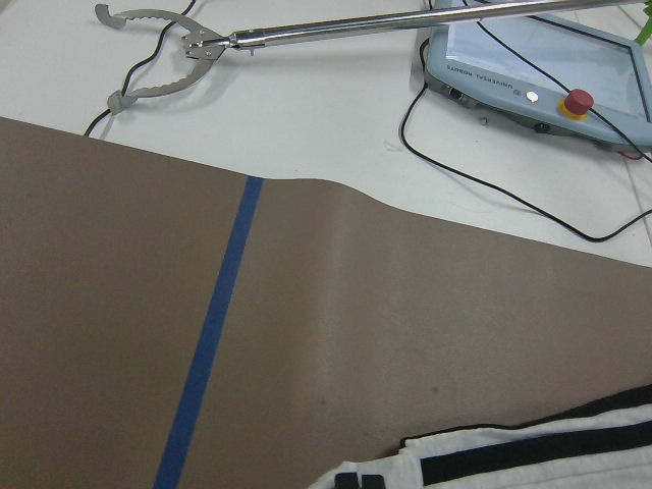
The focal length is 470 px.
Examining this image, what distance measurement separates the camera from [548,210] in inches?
19.52

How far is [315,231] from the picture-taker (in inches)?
11.36

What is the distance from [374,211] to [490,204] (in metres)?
0.226

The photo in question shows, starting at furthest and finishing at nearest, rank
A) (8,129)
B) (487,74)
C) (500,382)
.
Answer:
(487,74)
(8,129)
(500,382)

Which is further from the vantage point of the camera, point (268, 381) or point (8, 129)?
point (8, 129)

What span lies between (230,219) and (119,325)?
8.6cm

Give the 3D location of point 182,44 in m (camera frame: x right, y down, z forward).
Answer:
(-0.159, -0.225, 0.524)

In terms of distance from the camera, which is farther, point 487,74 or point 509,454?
point 487,74

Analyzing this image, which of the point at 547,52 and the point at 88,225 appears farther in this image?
the point at 547,52

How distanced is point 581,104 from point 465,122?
0.126 metres

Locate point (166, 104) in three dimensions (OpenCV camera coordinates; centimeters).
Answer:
(-15.9, -14.2, 47.1)

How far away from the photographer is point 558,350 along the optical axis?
27.9 centimetres

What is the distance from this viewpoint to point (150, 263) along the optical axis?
0.845 ft

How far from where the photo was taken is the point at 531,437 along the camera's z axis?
24.1 cm

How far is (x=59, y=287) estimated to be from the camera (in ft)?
0.788

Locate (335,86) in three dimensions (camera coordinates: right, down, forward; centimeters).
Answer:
(1.0, -18.3, 53.8)

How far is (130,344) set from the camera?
0.759ft

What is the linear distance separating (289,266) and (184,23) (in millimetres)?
384

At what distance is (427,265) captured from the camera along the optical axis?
0.294m

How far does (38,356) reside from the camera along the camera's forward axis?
0.220m

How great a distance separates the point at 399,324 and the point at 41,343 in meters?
0.182

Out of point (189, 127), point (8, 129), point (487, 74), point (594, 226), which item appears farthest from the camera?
point (487, 74)

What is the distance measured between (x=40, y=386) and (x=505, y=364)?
0.237 meters
